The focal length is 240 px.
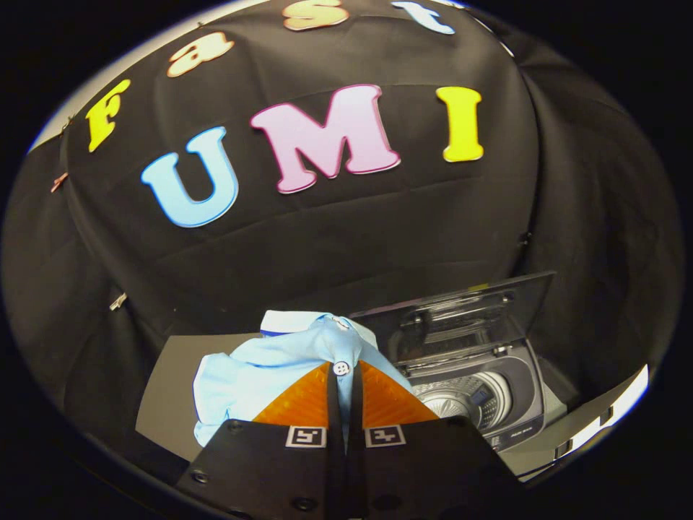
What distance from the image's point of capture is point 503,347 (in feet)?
1.33

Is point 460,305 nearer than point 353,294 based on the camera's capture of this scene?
Yes

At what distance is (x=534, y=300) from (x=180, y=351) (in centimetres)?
66.6

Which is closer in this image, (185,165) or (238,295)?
(185,165)

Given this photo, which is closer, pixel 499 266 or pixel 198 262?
pixel 198 262

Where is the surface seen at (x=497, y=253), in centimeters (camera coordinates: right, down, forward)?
(62.8, -3.6, 84.2)

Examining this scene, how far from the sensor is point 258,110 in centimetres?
49.0

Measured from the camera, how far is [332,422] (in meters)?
0.07

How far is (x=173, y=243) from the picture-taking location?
2.221ft

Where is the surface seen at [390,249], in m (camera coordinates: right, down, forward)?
(0.151, -0.042, 0.808)

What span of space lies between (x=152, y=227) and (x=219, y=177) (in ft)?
1.12

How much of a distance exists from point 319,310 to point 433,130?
2.817ft

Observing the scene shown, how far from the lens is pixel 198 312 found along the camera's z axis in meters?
0.89

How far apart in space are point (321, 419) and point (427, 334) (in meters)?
0.34

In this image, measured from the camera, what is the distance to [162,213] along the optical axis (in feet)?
1.98

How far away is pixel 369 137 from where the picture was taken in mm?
574

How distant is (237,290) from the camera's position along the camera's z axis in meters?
0.84
